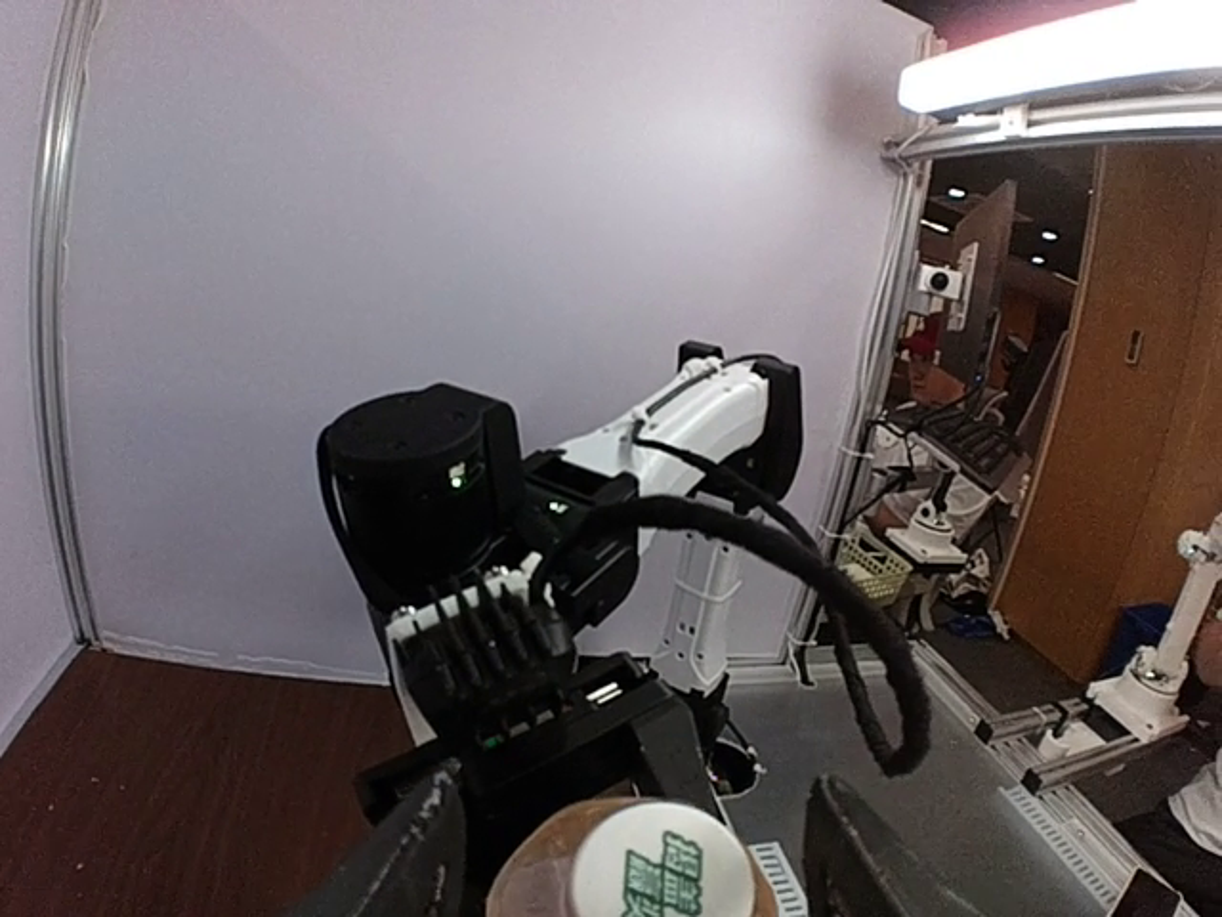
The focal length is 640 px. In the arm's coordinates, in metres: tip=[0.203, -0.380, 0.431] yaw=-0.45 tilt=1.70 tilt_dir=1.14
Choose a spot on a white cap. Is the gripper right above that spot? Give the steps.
White cap: pixel (659, 858)
Going straight down, the gripper lands at: (634, 811)
Gap right in the picture ≈ 0.003 m
Gap up in the picture ≈ -0.011 m
Picture right, in the arm's axes = (cos(yaw), sin(yaw)) = (cos(-0.45), sin(-0.45)) = (0.900, -0.435)
Picture up, in the arm's axes = (-sin(yaw), cos(yaw)) = (0.435, 0.900)
Move = gap right × picture right + gap up × picture up = 0.003 × (0.900, -0.435) + (-0.011) × (0.435, 0.900) = (-0.002, -0.011) m
Target = tip + move = (0.203, -0.380) + (-0.002, -0.011) = (0.201, -0.391) m
Distance to move = √((-0.002)² + (-0.011)²) = 0.011 m
Lined up (within 0.02 m)? 0.011 < 0.02, so yes
